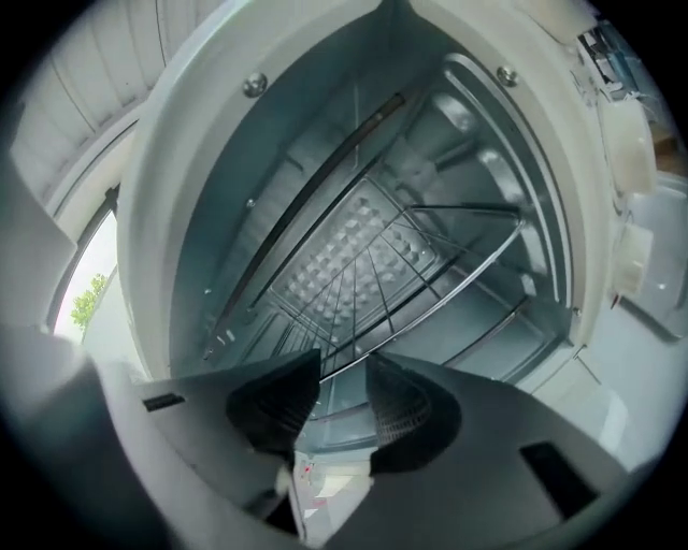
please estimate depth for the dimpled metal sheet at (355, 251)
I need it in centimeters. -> The dimpled metal sheet at (355, 251) sits about 30.0 cm away.
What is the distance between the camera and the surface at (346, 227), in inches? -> Maybe 11.2 in.
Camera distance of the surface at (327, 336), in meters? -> It's about 0.364 m away.
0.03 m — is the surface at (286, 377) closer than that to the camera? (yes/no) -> no
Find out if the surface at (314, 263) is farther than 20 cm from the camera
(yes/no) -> yes
